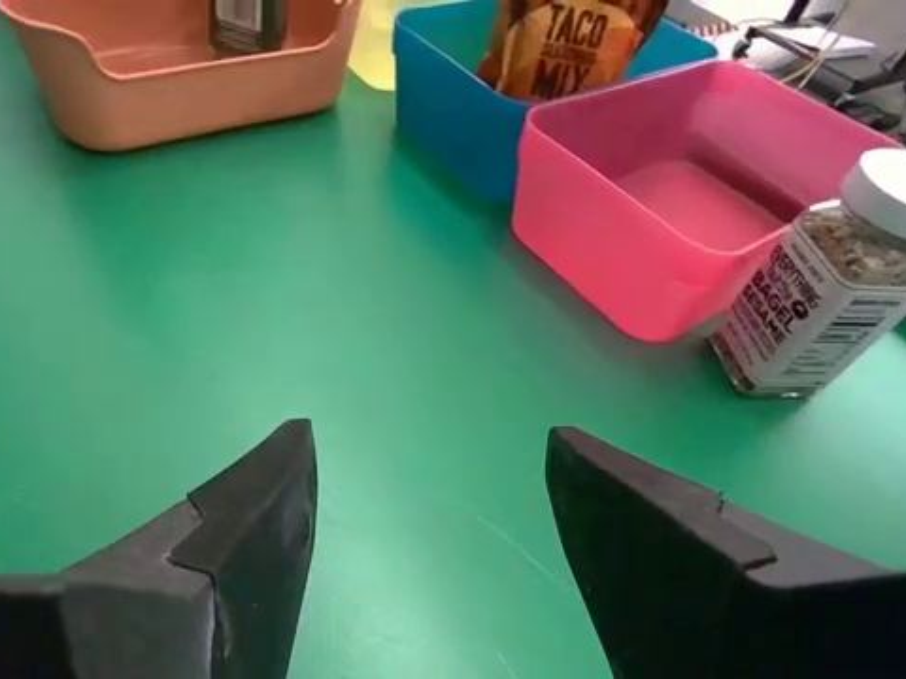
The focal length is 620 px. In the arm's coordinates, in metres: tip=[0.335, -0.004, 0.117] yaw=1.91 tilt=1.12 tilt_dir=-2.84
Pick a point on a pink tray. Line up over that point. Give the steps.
Pink tray: pixel (676, 161)
Spot straight below the gripper: (386, 659)
Error right in the picture ≈ 0.197 m
Error up in the picture ≈ 0.318 m
Picture right, in the arm's axes = (cos(yaw), sin(yaw)) = (cos(1.91), sin(1.91)) = (-0.333, 0.943)
Picture up, in the arm's axes = (-sin(yaw), cos(yaw)) = (-0.943, -0.333)
Move = error right * picture right + error up * picture up = 0.197 * (-0.333, 0.943) + 0.318 * (-0.943, -0.333) = (-0.365, 0.080) m
New position = tip + move = (0.335, -0.004) + (-0.365, 0.080) = (-0.030, 0.076) m
Distance to move = sqrt((-0.365)^2 + 0.080^2) = 0.374 m
Lined up already (within 0.02 m)? 0.374 >= 0.02, so no
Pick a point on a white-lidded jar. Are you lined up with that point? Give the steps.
White-lidded jar: pixel (855, 266)
Spot straight below the gripper: (386, 659)
Error right in the picture ≈ 0.170 m
Error up in the picture ≈ 0.118 m
Picture right, in the arm's axes = (cos(yaw), sin(yaw)) = (cos(1.91), sin(1.91)) = (-0.333, 0.943)
Picture up, in the arm's axes = (-sin(yaw), cos(yaw)) = (-0.943, -0.333)
Move = error right * picture right + error up * picture up = 0.170 * (-0.333, 0.943) + 0.118 * (-0.943, -0.333) = (-0.168, 0.121) m
New position = tip + move = (0.335, -0.004) + (-0.168, 0.121) = (0.167, 0.117) m
Distance to move = sqrt((-0.168)^2 + 0.121^2) = 0.207 m
Lined up (within 0.02 m)? 0.207 >= 0.02, so no
